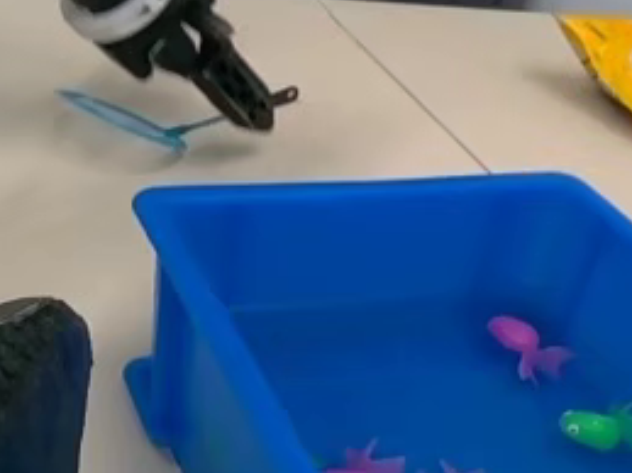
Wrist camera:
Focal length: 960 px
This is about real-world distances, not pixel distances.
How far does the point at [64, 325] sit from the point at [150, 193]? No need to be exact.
About 9 inches.
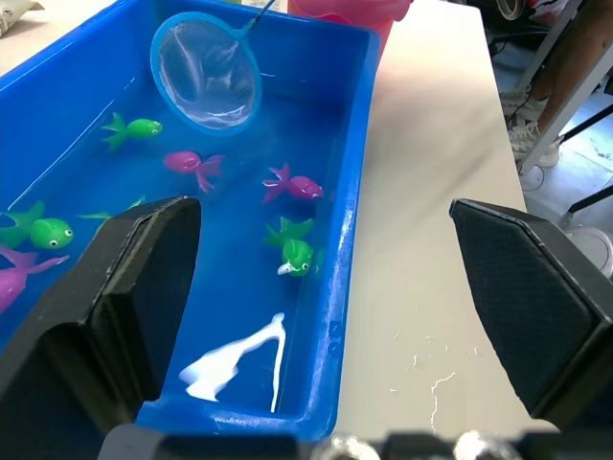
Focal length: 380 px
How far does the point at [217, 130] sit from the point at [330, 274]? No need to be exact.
About 5 inches.
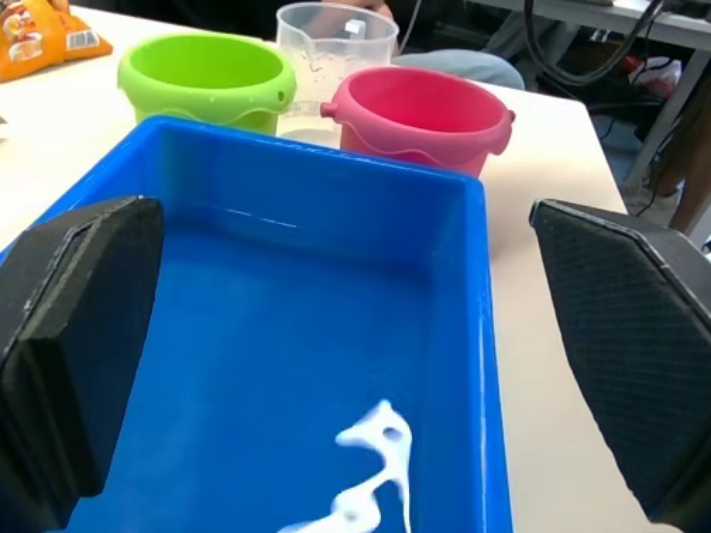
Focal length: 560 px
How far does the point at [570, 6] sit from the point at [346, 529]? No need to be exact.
About 45 inches.
